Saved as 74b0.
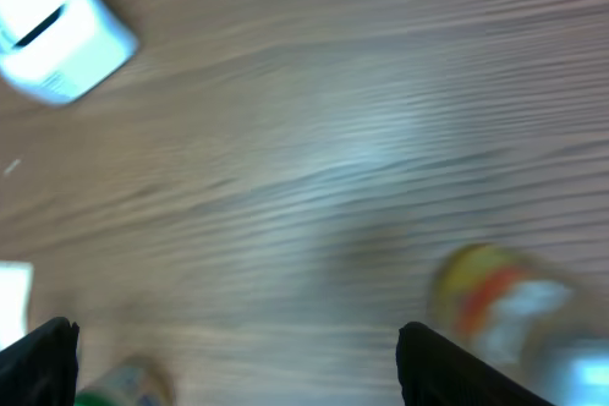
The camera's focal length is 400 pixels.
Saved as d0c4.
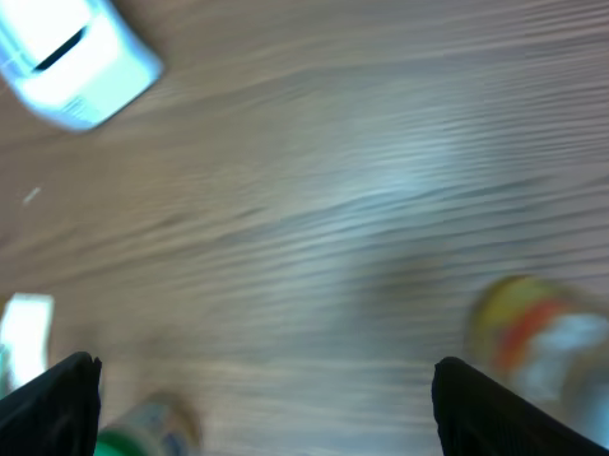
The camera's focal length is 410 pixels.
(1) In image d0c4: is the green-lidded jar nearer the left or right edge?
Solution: left
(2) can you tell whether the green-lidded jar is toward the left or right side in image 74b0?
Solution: left
